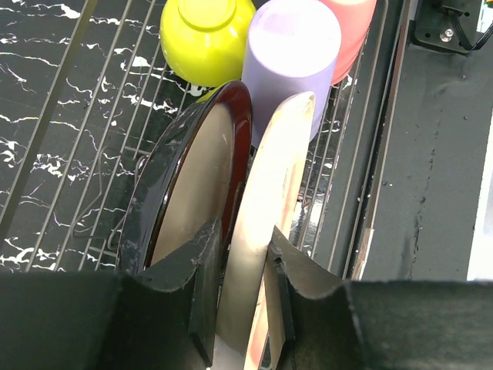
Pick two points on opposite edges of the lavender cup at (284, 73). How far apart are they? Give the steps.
Real size ≈ 6.1 cm
Edges: (244, 67), (331, 80)
Size in the image = √((331 − 244)² + (80 − 67)²) = 88 px
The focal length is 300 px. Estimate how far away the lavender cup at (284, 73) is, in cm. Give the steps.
Distance from the camera = focal length × real size ÷ size in the image = 300 × 6.1 ÷ 88 = 20.8 cm
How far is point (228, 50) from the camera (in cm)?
28.5
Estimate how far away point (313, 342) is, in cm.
5.6
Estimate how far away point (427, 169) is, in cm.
33.3
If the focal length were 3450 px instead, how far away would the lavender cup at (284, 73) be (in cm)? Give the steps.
Distance from the camera = focal length × real size ÷ size in the image = 3450 × 6.1 ÷ 88 = 239.1 cm
